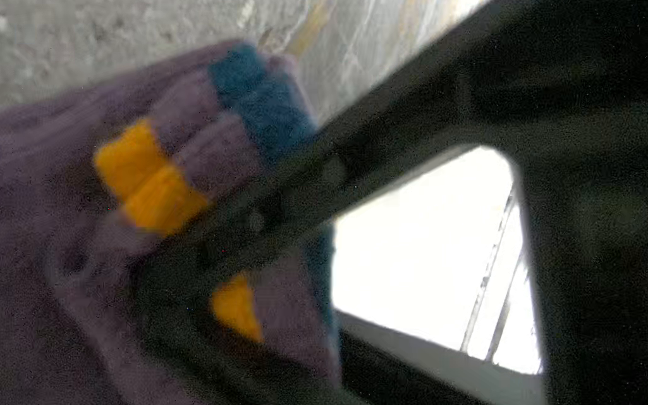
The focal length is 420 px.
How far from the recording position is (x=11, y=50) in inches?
2.33

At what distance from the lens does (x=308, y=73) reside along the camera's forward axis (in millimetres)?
92

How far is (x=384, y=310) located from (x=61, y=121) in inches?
3.85

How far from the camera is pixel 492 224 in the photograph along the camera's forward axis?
147 millimetres

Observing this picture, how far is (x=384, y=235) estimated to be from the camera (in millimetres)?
120

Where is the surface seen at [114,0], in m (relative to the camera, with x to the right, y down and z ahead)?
(-0.036, -0.033, 0.066)

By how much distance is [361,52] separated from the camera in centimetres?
9.9

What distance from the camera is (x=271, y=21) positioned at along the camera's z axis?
84 mm

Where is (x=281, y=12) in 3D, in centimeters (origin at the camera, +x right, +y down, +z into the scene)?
(-0.9, -3.7, 8.5)

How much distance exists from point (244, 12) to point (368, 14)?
3.1cm

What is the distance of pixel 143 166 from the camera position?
6.0 cm

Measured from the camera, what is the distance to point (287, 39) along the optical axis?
0.09 metres

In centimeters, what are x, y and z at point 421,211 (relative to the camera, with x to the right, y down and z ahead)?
(2.6, 0.2, 12.6)

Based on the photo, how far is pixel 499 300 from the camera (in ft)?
0.53

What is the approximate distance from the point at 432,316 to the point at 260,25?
0.326 ft

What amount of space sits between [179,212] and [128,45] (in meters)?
0.03
